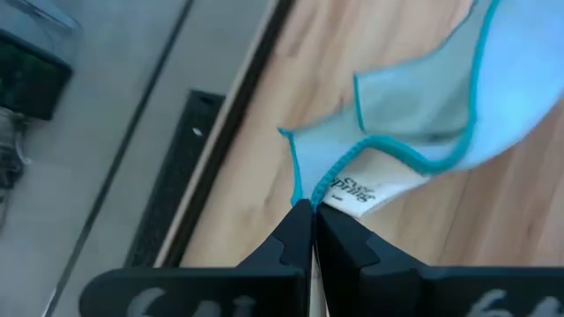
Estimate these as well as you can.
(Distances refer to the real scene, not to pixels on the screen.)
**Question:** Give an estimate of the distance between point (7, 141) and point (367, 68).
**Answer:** 290cm

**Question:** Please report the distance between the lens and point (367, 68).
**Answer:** 40cm

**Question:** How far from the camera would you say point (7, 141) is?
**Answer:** 220cm

